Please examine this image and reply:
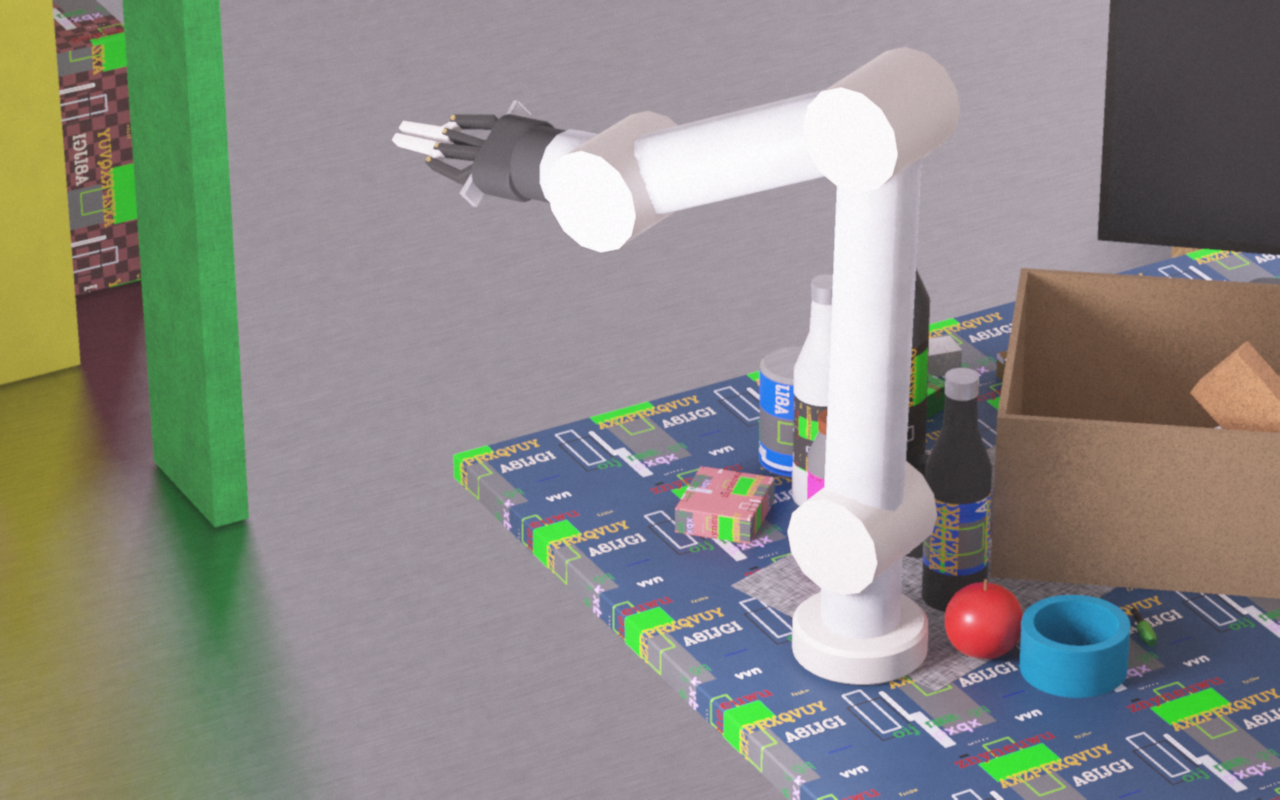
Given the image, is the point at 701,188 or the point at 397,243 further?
the point at 397,243

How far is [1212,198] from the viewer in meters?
4.346

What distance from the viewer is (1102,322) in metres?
4.153

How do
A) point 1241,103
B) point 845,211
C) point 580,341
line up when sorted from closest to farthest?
point 845,211 → point 1241,103 → point 580,341

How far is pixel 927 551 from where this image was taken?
3902 millimetres

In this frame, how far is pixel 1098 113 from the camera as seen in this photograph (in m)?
6.675

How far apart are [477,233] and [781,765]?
2704mm

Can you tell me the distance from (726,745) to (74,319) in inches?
51.44

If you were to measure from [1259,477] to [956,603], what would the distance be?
30.4 cm

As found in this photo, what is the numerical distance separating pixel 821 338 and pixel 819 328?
0.033ft

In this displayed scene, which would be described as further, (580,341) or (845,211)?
(580,341)

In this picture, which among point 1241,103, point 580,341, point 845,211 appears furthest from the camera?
point 580,341

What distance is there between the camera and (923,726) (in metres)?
3.752

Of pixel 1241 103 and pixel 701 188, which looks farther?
pixel 1241 103

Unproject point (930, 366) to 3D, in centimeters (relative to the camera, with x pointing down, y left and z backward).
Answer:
(-3.4, -29.2, -430.1)

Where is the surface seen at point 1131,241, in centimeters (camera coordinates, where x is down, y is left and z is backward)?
(-16.3, -50.4, -438.8)

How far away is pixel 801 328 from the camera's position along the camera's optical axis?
6.055 m

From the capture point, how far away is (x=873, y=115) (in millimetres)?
3535

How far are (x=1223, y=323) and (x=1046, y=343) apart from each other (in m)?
0.173

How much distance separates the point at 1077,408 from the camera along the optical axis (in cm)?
420.3

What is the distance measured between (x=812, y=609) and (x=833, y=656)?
0.236ft

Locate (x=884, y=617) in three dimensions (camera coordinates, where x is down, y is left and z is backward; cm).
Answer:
(19.4, -21.8, -380.6)

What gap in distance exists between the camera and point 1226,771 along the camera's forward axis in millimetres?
3688
